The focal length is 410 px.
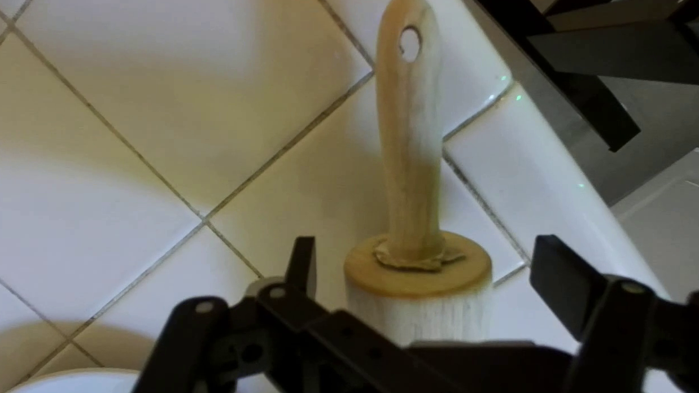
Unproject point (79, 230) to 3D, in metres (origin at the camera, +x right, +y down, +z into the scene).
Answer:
(-0.135, 0.017, 0.206)

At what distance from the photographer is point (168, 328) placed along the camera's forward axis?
0.326 ft

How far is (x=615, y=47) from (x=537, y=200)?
1.673ft

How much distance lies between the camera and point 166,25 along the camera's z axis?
0.17 metres

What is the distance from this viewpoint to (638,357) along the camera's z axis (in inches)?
3.27

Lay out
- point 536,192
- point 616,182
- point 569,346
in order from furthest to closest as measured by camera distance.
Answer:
point 616,182, point 569,346, point 536,192

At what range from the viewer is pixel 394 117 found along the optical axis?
0.14 metres

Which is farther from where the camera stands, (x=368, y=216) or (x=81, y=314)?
(x=81, y=314)

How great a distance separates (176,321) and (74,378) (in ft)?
0.53

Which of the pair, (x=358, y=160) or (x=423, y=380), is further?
(x=358, y=160)

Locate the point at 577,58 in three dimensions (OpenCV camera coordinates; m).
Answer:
(0.385, -0.234, 0.704)

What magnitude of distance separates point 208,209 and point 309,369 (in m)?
0.12

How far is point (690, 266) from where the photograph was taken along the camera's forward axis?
76.9cm

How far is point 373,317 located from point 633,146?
1100 millimetres

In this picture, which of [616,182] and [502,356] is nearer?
[502,356]

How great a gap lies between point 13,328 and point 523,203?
10.84 inches

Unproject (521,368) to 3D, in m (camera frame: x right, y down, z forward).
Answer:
(0.037, 0.037, 0.089)

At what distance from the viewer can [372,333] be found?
0.09 metres

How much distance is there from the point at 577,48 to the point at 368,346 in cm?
73.5

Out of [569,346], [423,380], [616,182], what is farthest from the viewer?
[616,182]

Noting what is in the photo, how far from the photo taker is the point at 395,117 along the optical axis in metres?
0.14

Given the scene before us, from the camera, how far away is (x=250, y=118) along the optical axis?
0.18 m

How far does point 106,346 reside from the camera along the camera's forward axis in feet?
0.74
